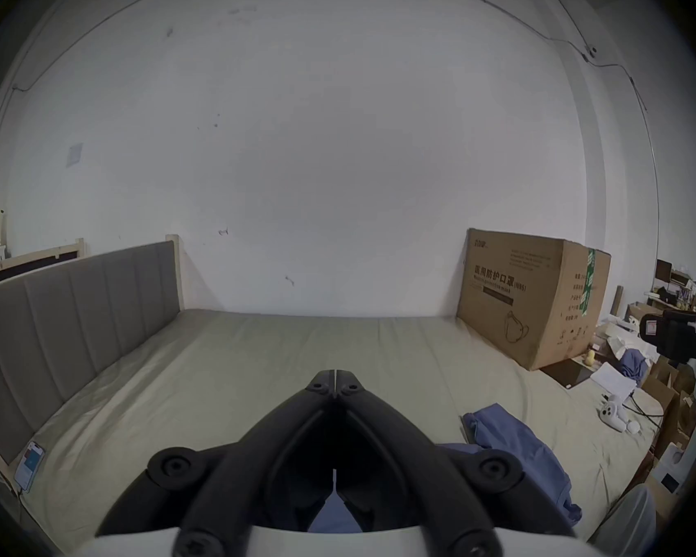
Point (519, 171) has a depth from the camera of 1091 millimeters.
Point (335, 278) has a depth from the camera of 1110 millimeters.
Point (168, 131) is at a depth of 808 millimeters.
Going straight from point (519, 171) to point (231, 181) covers 1635 millimeters.
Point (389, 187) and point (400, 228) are 207 millimeters apart.
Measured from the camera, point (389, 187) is 1042 millimeters away.
